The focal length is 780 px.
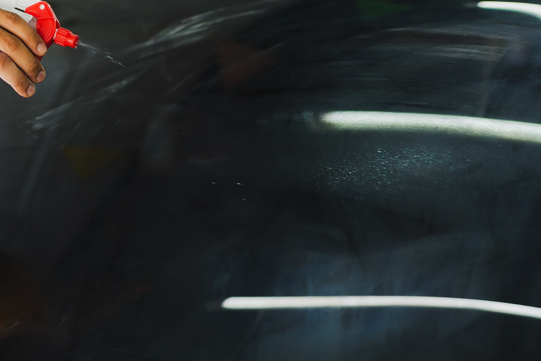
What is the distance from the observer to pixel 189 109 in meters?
0.86

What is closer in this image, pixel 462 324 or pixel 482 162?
pixel 462 324

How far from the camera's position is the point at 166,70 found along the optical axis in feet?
3.01

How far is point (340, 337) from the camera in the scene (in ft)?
2.01

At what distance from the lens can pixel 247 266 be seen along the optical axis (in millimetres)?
682

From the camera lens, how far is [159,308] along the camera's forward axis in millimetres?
659

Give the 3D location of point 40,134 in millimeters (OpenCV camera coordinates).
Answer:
(-269, -54, 887)

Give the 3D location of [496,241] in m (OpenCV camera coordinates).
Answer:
(0.18, 0.05, 0.65)

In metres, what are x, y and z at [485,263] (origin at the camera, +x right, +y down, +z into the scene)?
(0.17, 0.07, 0.64)

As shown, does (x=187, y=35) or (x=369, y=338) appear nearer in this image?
(x=369, y=338)

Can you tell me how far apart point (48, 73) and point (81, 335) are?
45cm

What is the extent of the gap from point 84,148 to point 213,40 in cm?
21

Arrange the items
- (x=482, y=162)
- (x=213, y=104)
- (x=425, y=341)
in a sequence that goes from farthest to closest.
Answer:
(x=213, y=104)
(x=482, y=162)
(x=425, y=341)

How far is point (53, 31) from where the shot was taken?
0.71 m

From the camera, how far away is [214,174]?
0.77 metres

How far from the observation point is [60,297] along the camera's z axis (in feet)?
2.23

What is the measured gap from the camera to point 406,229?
26.8 inches

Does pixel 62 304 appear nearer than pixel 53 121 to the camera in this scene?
Yes

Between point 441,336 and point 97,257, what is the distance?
0.32 metres

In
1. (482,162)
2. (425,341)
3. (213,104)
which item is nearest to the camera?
(425,341)

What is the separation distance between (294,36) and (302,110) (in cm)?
13

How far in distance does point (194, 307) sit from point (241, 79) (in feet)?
1.00

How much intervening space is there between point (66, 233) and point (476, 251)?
0.39 meters
